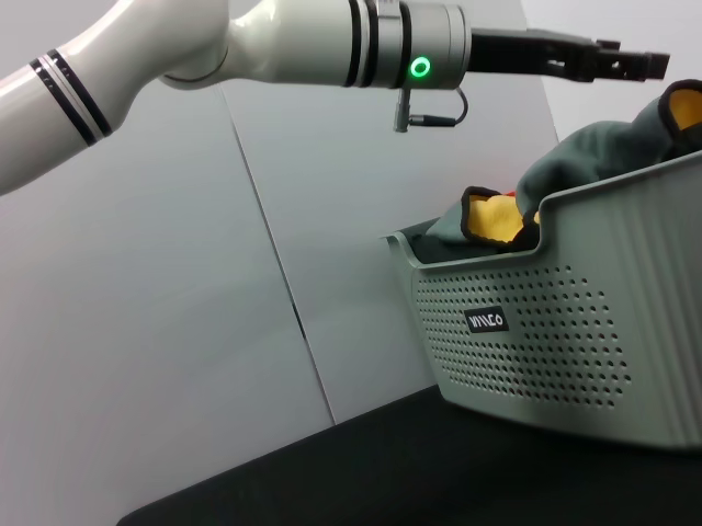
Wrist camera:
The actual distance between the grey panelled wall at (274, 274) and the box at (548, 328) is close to 0.336 m.
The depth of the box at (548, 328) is 0.511 m.
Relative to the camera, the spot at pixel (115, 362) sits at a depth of 0.694 m.
